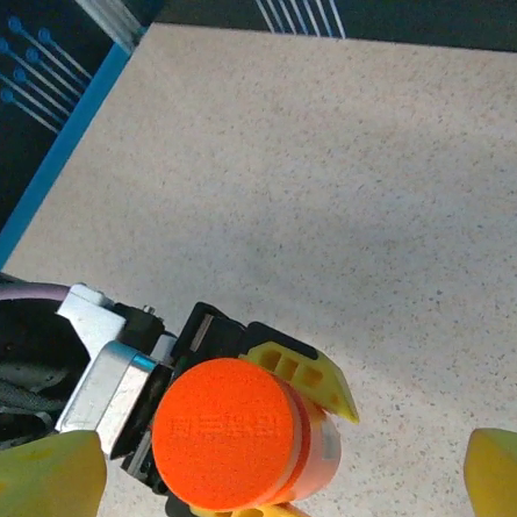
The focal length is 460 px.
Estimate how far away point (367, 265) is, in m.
0.438
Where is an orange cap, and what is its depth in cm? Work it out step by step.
Location: (227, 432)
Edges: (225, 358), (231, 509)
Size in pixels = √((231 - 225)² + (509 - 358)²) = 151 px
Real size ≈ 4.8 cm
Depth = focal length × real size / size in pixels = 460 × 4.8 / 151 = 14.6 cm
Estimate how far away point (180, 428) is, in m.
0.152
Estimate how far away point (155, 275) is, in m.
0.551
